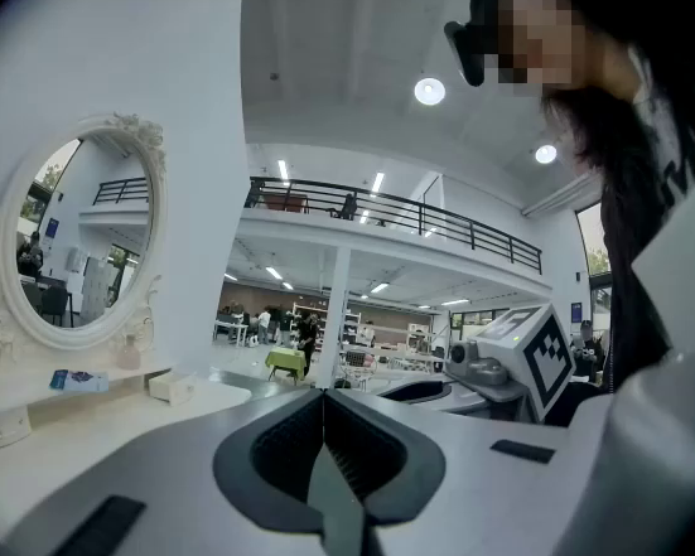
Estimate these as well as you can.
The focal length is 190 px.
- Find any box and give the pixel.
- x=170, y=385
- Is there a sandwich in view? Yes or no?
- no
